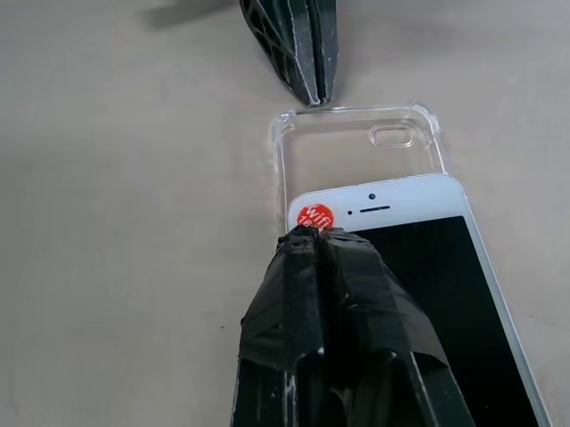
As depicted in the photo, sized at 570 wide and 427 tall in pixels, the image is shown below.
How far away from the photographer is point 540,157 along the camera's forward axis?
0.128 meters

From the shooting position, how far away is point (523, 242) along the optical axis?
4.58 inches

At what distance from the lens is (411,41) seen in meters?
0.146

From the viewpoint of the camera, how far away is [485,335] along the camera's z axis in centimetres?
9.9

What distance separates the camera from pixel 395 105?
13.5 cm

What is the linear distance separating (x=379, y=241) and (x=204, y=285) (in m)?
0.057

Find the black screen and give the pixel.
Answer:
(427, 266)

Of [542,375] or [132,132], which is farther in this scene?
[132,132]

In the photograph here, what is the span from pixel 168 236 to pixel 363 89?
0.303ft

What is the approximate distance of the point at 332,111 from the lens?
0.135 metres

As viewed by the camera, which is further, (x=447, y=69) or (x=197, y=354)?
(x=447, y=69)

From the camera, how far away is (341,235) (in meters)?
0.093

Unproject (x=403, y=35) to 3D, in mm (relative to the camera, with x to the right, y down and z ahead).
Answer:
(52, -75, 147)

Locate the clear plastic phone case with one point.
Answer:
[357, 148]

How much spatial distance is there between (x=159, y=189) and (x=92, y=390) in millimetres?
67

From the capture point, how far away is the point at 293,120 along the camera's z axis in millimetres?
135

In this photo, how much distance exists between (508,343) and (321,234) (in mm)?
62

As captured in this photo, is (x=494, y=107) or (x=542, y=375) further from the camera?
(x=494, y=107)

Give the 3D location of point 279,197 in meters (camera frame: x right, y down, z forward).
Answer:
(0.000, -0.006, 0.124)
